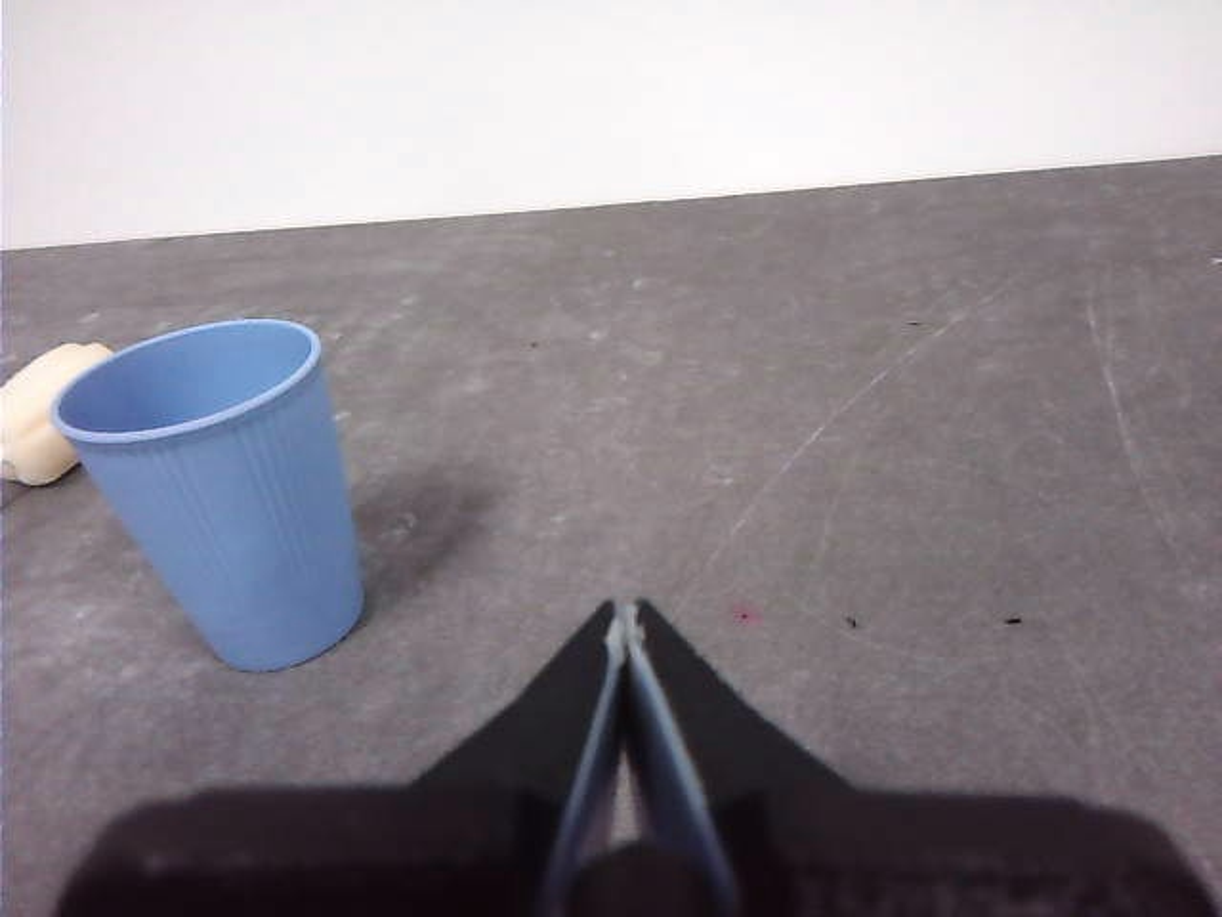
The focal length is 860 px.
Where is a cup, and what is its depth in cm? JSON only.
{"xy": [201, 430], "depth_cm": 24.4}
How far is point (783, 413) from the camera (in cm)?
41.8
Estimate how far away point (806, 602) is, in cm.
30.5
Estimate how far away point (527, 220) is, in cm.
73.3
